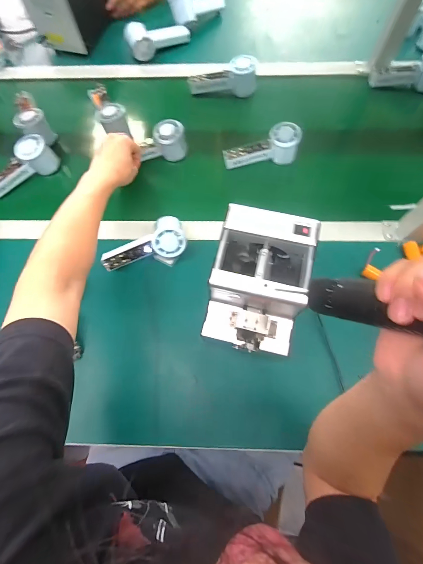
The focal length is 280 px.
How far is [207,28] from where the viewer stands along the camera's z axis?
76.2 centimetres

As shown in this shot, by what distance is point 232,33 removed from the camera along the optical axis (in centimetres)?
76.3

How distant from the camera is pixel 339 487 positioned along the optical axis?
1.060 feet

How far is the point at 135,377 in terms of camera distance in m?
0.47

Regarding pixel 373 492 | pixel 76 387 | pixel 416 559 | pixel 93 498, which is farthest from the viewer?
pixel 416 559

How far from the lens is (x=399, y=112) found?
0.73m

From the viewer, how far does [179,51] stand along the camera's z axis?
743 mm

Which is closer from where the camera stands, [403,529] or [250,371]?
[250,371]

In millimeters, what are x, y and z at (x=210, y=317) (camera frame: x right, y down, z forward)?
(-2, 51, 406)

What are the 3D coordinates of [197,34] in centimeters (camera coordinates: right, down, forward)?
(-3.8, -65.6, 75.1)

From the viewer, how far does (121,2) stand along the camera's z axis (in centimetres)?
74.8

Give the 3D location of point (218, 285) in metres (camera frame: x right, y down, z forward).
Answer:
(0.009, 0.005, 0.355)

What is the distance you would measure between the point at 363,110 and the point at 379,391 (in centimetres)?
84.0

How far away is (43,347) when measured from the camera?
0.27 m

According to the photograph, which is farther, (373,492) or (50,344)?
(373,492)

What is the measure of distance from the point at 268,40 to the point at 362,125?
34.5 cm

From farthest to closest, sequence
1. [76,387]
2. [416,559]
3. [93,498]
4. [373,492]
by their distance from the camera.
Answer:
[416,559]
[76,387]
[373,492]
[93,498]

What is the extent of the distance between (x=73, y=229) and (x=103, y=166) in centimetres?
16.8

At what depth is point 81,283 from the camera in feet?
1.23

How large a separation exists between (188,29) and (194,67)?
0.487 feet

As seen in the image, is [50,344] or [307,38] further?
[307,38]

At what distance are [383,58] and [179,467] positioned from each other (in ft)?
3.15

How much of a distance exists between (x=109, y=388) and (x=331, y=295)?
1.235ft
